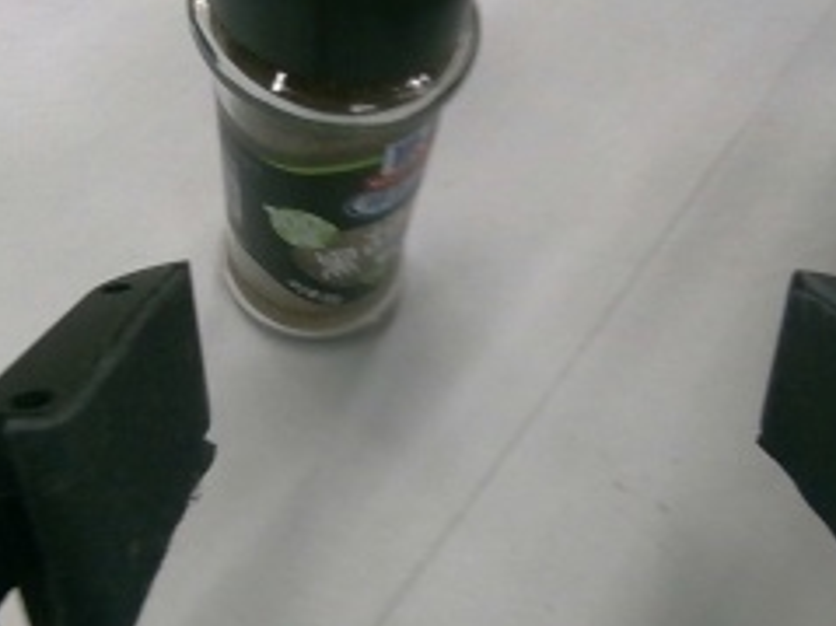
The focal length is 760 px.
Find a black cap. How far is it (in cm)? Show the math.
Location: (344, 26)
Opposite edges: (222, 26), (463, 26)
Size in pixels = 463 - 222 = 241 px
Actual size ~ 3.2 cm
Distance = focal length * actual size / size in pixels = 760 * 3.2 / 241 = 10.1 cm
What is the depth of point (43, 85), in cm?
18.5
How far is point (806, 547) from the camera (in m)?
0.18
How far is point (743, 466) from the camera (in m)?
0.18
